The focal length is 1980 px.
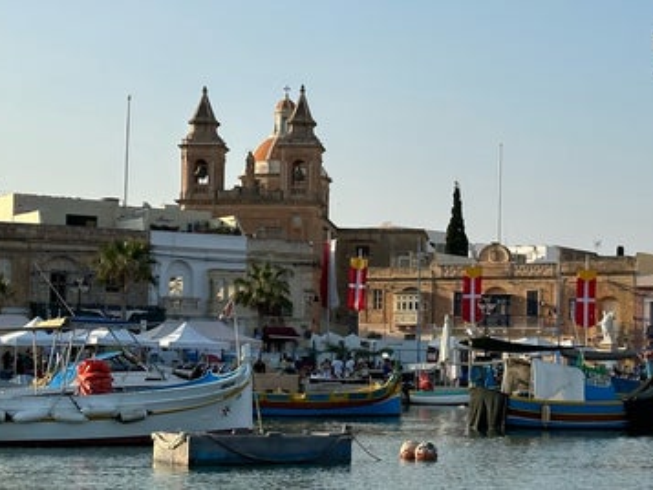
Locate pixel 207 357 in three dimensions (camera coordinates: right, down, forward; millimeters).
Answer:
(-4697, 4450, 78777)

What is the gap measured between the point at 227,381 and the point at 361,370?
37172 mm

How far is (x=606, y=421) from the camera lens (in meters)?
51.3

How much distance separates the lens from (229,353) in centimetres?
7836

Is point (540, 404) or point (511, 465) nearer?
point (511, 465)

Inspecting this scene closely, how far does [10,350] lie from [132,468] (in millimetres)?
40354

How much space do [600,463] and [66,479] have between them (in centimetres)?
1215

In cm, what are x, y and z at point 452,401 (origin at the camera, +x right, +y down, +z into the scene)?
(435, 539, 6831)

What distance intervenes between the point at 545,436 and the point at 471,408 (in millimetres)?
2313

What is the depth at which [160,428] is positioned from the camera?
42600mm

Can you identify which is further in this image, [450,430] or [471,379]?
[471,379]

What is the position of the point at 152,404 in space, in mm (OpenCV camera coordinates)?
(-3682, 3395, 42293)

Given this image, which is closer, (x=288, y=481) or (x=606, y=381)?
(x=288, y=481)

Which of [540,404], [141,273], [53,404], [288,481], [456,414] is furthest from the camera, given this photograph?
[141,273]

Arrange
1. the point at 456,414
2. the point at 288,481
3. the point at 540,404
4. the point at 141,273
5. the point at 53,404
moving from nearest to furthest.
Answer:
1. the point at 288,481
2. the point at 53,404
3. the point at 540,404
4. the point at 456,414
5. the point at 141,273

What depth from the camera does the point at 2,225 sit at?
80.6m

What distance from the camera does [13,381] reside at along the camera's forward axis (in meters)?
57.1

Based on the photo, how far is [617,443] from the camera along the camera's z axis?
48.1 meters

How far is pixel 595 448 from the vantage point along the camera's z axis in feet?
151

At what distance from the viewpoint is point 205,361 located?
254 feet

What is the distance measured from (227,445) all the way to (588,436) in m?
15.4

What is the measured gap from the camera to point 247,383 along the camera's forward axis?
1711 inches

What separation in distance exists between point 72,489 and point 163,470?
3.54 metres
